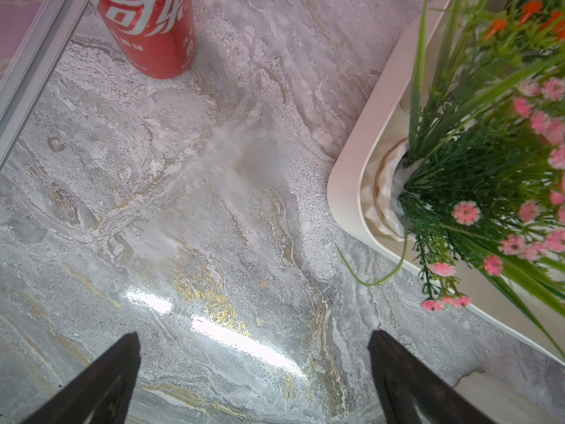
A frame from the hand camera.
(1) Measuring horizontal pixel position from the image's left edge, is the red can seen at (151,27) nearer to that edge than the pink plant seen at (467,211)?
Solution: Yes.
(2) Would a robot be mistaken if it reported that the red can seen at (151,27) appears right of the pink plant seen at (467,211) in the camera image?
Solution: Yes.
